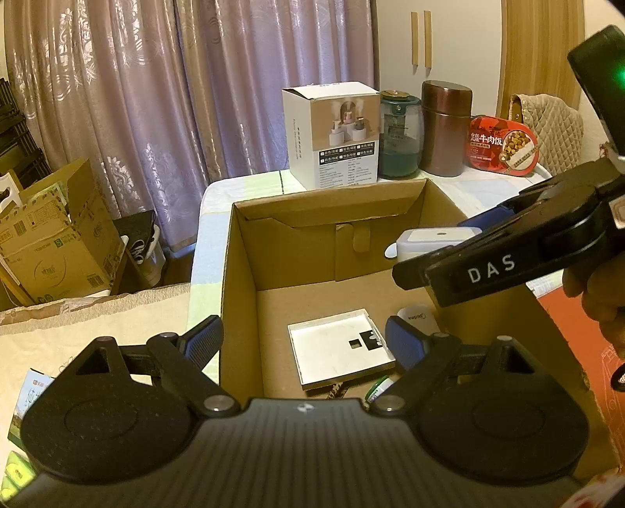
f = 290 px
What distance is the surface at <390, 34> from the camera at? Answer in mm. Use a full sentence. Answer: The z-distance from the camera to the surface at <390, 34> is 961 millimetres.
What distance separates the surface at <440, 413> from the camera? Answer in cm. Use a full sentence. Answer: From the lens, the surface at <440, 413> is about 5.2 centimetres away.
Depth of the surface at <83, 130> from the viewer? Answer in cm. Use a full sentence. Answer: The camera is separated from the surface at <83, 130> by 105.1 centimetres.
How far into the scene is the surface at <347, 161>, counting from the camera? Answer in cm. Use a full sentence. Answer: The distance from the camera to the surface at <347, 161> is 48.4 centimetres.
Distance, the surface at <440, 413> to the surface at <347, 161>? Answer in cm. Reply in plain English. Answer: Straight-line distance, the surface at <440, 413> to the surface at <347, 161>: 47.2 centimetres.
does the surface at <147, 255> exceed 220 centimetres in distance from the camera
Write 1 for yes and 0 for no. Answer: 0
